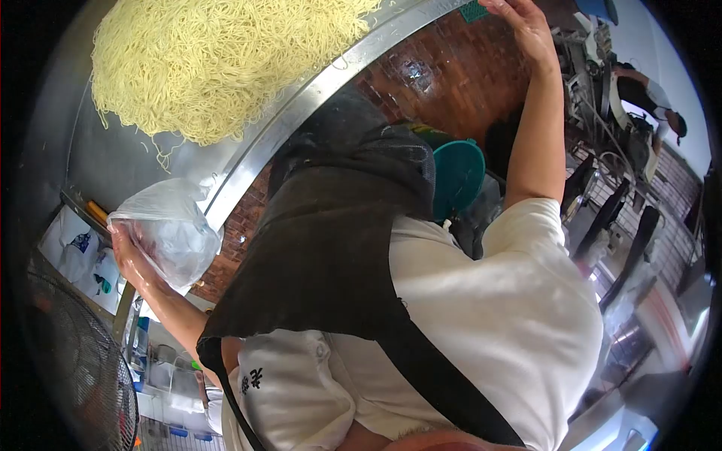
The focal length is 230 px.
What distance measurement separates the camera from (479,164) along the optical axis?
1.018m

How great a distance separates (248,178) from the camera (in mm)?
455

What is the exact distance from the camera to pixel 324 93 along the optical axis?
1.304 feet

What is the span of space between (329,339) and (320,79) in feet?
1.441

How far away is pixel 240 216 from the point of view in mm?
483

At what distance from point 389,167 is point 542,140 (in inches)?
10.14

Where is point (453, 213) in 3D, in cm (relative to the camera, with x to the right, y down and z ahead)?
(47.4, -8.3, 119.6)

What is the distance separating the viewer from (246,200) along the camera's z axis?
472 millimetres

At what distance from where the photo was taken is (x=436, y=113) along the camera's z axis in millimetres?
1344

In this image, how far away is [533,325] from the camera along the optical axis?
0.402 ft

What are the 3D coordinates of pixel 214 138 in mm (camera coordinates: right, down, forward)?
(-324, -191, 389)

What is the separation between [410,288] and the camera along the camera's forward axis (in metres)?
0.164

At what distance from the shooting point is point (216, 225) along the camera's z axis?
48.1 centimetres

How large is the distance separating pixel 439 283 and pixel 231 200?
0.485 m

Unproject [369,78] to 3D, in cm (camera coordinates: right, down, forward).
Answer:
(1.7, -84.1, 110.7)

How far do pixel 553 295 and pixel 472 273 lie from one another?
0.246 ft
